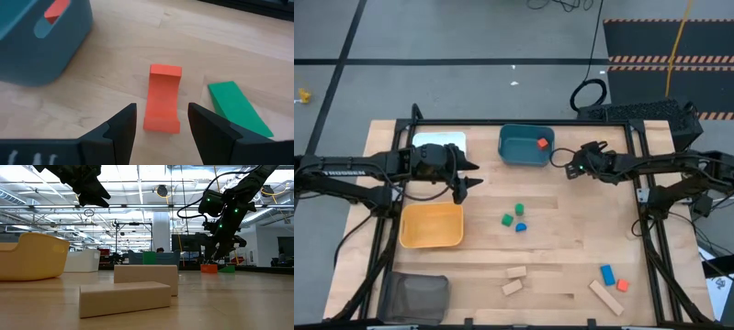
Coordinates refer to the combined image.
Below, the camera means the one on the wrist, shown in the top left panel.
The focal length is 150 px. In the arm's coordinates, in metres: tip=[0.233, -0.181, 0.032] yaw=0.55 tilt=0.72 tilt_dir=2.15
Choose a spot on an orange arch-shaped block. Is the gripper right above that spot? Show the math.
Orange arch-shaped block: pixel (162, 97)
Going straight down, the gripper lands at: (159, 114)
Gap right in the picture ~ 0.003 m
Gap up in the picture ~ 0.017 m
Picture right, in the arm's axes = (cos(yaw), sin(yaw)) = (cos(0.55), sin(0.55)) = (0.853, 0.523)
Picture up, in the arm's axes = (-sin(yaw), cos(yaw)) = (-0.523, 0.853)
Move = gap right * picture right + gap up * picture up = 0.003 * (0.853, 0.523) + 0.017 * (-0.523, 0.853) = (-0.006, 0.016) m
Goal = tip + move = (0.233, -0.181) + (-0.006, 0.016) = (0.227, -0.165) m
Length of the move = sqrt((-0.006)**2 + 0.016**2) = 0.017 m
Lined up (within 0.02 m)? 0.017 < 0.02, so yes
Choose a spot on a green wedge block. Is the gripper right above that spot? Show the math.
Green wedge block: pixel (236, 107)
Going straight down, the gripper lands at: (159, 114)
Gap right in the picture ~ 0.072 m
Gap up in the picture ~ 0.006 m
Picture right, in the arm's axes = (cos(yaw), sin(yaw)) = (cos(0.55), sin(0.55)) = (0.853, 0.523)
Picture up, in the arm's axes = (-sin(yaw), cos(yaw)) = (-0.523, 0.853)
Move = gap right * picture right + gap up * picture up = 0.072 * (0.853, 0.523) + 0.006 * (-0.523, 0.853) = (0.058, 0.043) m
Goal = tip + move = (0.233, -0.181) + (0.058, 0.043) = (0.291, -0.138) m
Length of the move = sqrt(0.058**2 + 0.043**2) = 0.072 m
Lined up (within 0.02 m)? 0.072 >= 0.02, so no
